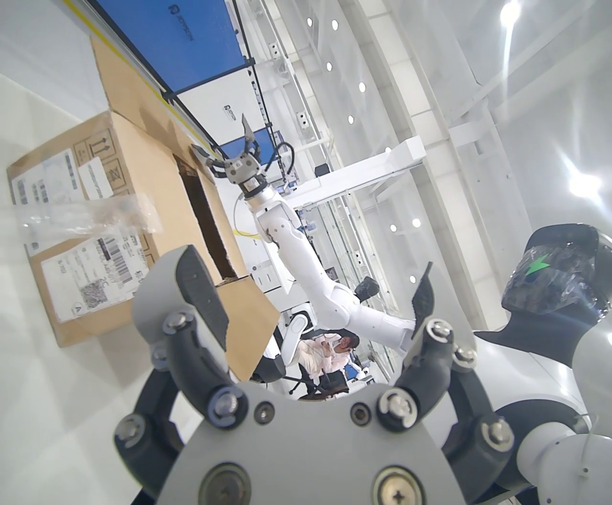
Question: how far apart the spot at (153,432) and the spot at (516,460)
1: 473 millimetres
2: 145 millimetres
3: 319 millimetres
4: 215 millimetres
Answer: 1

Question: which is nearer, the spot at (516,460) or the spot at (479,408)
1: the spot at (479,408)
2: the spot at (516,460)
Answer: 1

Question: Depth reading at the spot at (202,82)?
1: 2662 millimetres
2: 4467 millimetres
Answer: 1

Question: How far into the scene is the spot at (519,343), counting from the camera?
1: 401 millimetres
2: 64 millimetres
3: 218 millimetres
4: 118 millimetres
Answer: 1

